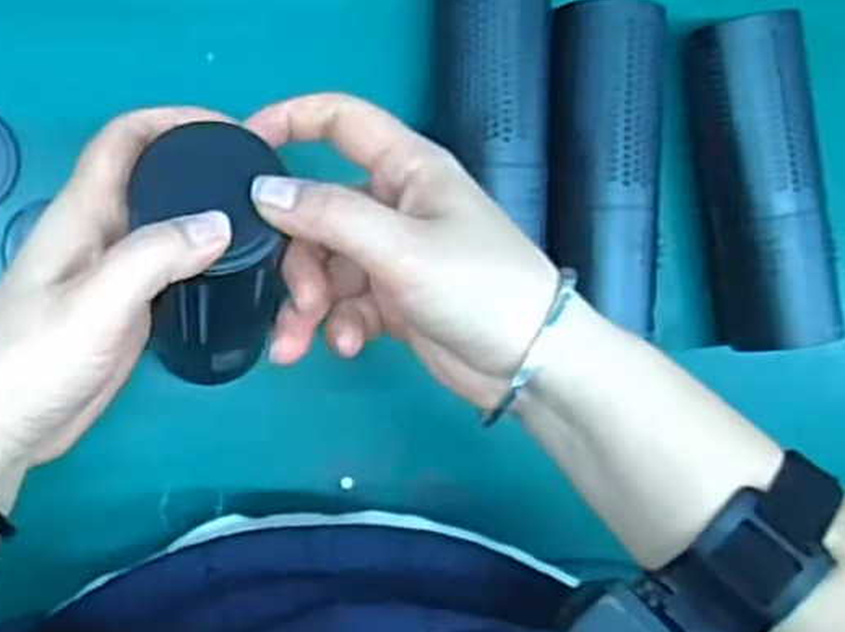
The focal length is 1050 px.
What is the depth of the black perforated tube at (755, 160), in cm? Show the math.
Edge pixels: (737, 16), (782, 350)
Actual span: about 17.0 cm
Span in pixels = sqrt((782 - 737)^2 + (350 - 16)^2) = 337 px
Depth = focal length * actual span / span in pixels = 1050 * 17.0 / 337 = 53.0 cm
